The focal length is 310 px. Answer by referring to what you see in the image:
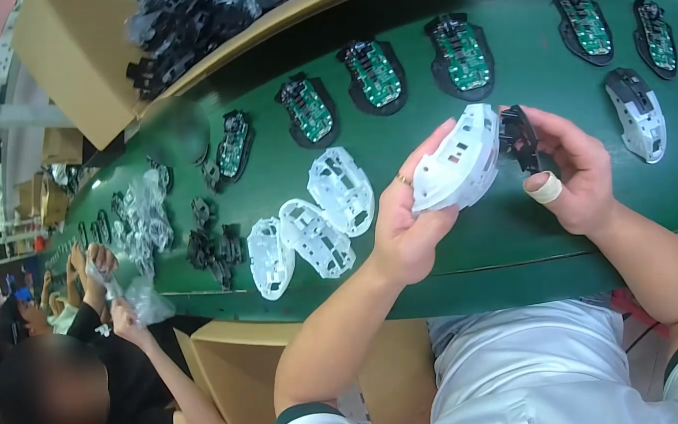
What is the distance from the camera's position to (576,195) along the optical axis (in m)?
0.20

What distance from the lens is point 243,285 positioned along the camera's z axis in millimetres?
515

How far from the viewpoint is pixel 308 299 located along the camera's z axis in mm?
451

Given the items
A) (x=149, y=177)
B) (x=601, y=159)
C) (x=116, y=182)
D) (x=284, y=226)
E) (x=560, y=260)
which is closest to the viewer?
(x=601, y=159)

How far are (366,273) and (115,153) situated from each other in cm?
81.7

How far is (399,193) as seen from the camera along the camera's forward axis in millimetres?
249

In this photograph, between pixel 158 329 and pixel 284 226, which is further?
pixel 158 329

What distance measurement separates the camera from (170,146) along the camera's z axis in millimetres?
552

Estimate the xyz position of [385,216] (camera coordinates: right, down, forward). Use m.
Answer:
(0.039, 0.004, 0.254)

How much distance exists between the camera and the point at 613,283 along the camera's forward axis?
0.25 metres

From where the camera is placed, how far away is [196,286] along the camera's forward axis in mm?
589

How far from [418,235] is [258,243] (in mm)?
284

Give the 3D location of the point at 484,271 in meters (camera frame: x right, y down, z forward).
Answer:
(0.175, 0.071, 0.338)

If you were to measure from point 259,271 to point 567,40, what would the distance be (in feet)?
1.73

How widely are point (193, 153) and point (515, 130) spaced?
1.783 feet

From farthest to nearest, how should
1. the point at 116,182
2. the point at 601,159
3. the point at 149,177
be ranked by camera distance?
the point at 116,182, the point at 149,177, the point at 601,159

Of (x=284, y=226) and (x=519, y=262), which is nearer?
(x=519, y=262)

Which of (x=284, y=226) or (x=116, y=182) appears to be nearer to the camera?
(x=284, y=226)

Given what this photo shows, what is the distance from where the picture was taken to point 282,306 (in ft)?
1.52

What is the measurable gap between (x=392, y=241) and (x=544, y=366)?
0.754 ft

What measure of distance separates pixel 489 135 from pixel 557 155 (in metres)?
0.09

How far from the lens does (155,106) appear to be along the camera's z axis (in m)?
0.52

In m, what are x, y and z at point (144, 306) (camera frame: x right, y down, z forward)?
(-0.366, 0.168, 0.470)
